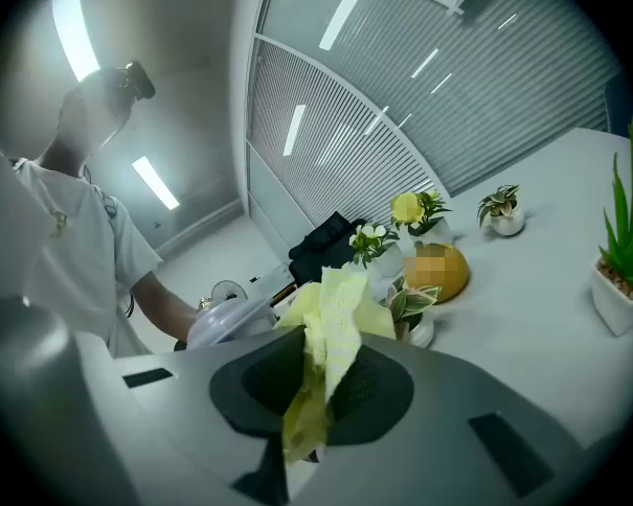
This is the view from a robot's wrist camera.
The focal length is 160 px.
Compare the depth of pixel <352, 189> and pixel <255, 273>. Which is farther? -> From the camera's viewpoint, the farther of pixel <352, 189> and pixel <255, 273> is pixel <255, 273>.
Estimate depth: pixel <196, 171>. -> The scene depth at pixel <196, 171> is 76.7 inches.
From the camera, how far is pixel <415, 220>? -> Pixel <415, 220> is at a depth of 10.4 inches.
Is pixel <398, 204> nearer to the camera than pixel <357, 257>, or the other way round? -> Of pixel <398, 204> and pixel <357, 257>, the one nearer the lens is pixel <398, 204>.
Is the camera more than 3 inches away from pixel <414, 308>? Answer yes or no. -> Yes.
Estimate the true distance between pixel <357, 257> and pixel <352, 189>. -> A straight line from pixel <357, 257> to pixel <352, 189> would be 27.1 inches long.
